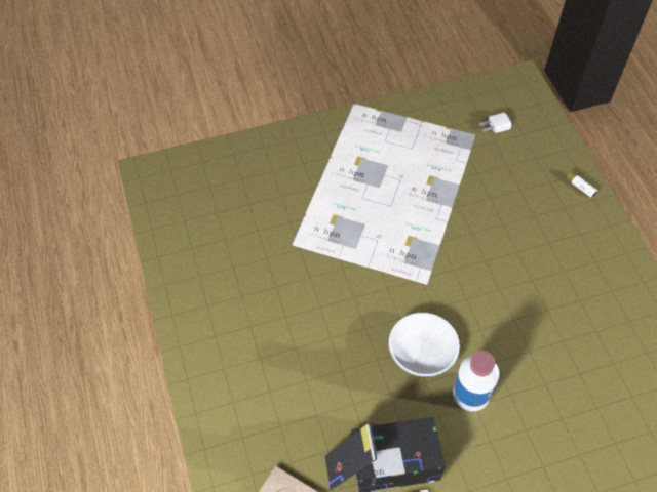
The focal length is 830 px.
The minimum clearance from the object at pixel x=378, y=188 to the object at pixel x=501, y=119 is 0.5 inches.
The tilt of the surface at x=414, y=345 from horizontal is 0 degrees.
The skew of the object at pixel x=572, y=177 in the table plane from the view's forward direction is 42 degrees.
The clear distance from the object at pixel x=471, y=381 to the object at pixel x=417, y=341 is 0.6 inches.
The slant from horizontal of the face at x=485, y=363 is 0 degrees.
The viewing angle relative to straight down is 32 degrees.
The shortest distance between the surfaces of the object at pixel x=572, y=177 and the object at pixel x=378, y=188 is 6.1 inches.
